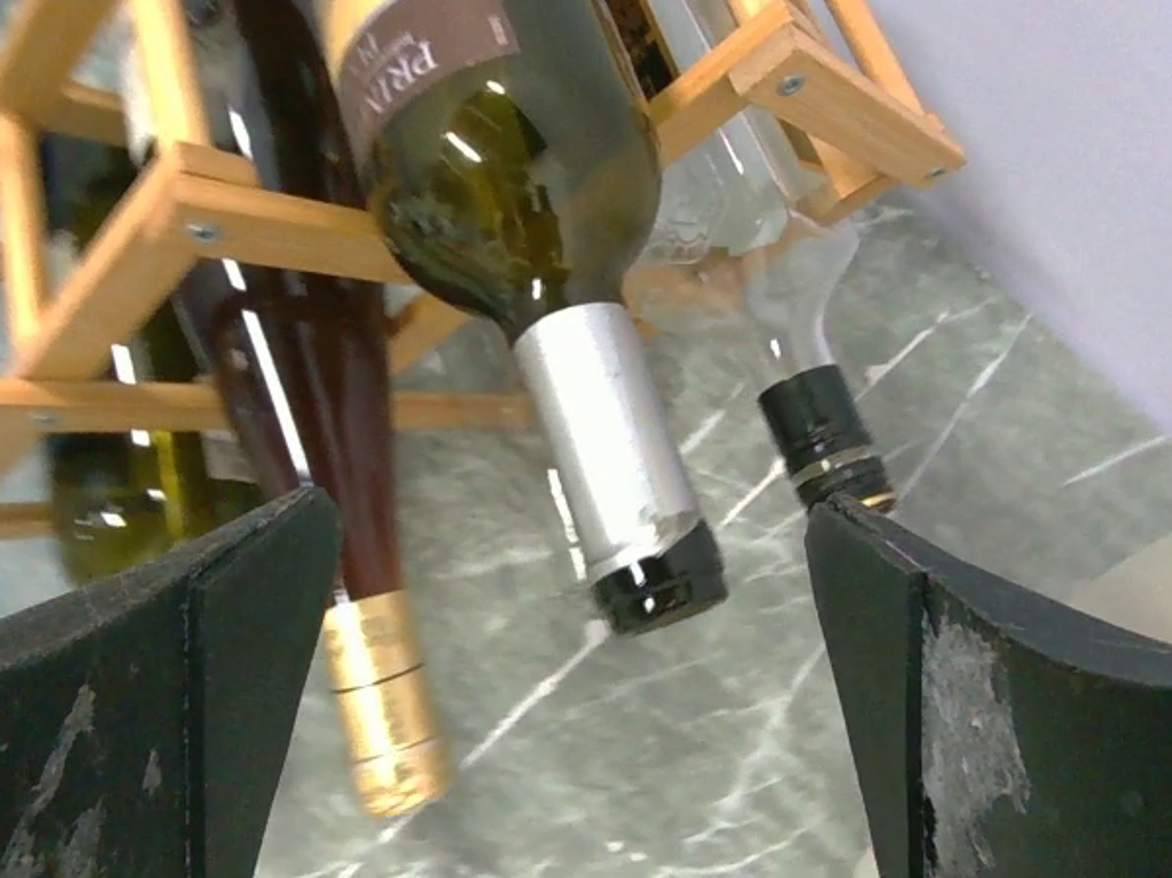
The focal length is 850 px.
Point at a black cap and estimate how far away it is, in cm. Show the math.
Position in the image: (666, 589)
Edge pixels: (607, 621), (721, 556)
Size in the image = √((721 − 607)² + (621 − 556)²) = 131 px
Real size ≈ 2.7 cm
Depth = focal length × real size ÷ size in the image = 850 × 2.7 ÷ 131 = 17.5 cm
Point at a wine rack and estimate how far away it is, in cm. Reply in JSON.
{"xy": [194, 212], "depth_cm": 19.5}
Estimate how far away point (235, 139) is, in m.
0.265
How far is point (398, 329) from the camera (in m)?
0.286
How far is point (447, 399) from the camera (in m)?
0.364
